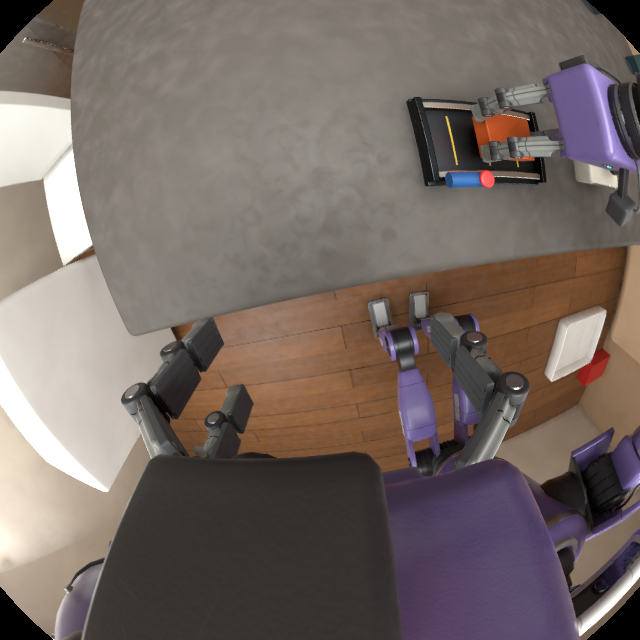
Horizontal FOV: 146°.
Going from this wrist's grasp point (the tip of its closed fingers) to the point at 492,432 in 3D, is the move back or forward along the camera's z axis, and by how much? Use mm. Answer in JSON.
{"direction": "back", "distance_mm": 89}

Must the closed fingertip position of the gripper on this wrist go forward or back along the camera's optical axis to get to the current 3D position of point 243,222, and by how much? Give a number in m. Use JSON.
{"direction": "forward", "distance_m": 0.169}

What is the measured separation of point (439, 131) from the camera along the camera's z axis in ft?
0.798

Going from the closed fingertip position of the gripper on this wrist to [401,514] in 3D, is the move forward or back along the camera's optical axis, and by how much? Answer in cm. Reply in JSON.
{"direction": "back", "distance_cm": 12.3}

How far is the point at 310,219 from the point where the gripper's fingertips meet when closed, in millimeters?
228

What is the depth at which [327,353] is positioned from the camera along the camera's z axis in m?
1.305

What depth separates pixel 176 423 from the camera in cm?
165.2

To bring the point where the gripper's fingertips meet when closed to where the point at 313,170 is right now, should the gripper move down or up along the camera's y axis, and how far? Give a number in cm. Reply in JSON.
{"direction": "up", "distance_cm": 21.4}

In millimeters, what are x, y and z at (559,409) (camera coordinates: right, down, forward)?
(2499, 934, 1643)

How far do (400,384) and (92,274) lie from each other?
1172 mm

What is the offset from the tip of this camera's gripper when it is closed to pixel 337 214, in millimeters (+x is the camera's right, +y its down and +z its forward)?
(18, -160, 164)

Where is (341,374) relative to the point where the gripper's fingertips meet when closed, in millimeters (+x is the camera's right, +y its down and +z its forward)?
(114, 285, 1215)

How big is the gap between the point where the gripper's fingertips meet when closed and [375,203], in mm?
244

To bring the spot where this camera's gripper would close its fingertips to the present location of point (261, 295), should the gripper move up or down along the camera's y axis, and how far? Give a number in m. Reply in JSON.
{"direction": "up", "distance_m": 0.055}

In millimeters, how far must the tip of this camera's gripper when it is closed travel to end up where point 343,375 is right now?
1259

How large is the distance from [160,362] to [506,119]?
1.379 m

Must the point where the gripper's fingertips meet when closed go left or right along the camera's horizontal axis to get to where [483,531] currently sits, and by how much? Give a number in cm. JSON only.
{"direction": "right", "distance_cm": 1.9}

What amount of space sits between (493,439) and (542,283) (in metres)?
1.658

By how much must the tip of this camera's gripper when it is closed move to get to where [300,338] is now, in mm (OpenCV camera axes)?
(-104, 76, 1114)

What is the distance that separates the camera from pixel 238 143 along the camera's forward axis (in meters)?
0.270
